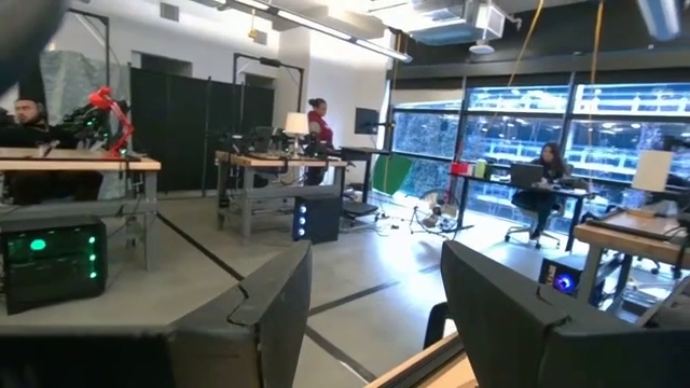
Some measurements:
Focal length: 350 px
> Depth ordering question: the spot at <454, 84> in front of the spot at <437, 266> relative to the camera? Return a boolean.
False
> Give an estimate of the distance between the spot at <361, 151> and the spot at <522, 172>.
Roughly 5.7 feet.
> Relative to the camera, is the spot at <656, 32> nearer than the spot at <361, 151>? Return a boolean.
True
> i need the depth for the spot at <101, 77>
Roughly 13.2 feet.
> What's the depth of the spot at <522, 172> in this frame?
Roughly 11.6 feet.
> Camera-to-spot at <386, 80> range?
Roughly 18.1 feet.
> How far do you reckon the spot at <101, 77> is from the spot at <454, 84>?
Roughly 14.5 feet.
